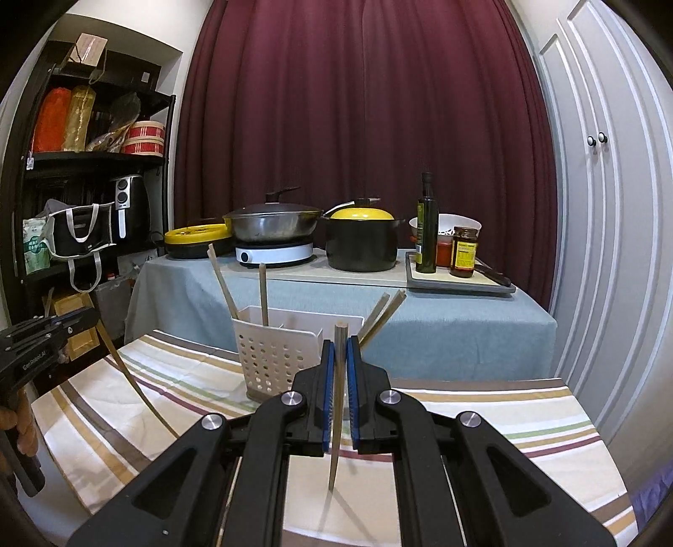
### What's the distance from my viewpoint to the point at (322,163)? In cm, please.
102.4cm

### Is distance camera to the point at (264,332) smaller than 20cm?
no

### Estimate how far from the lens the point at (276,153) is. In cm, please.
105.9cm

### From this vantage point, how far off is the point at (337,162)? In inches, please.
40.8in

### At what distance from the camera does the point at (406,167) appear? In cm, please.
93.5cm

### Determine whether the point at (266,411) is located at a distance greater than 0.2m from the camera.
no

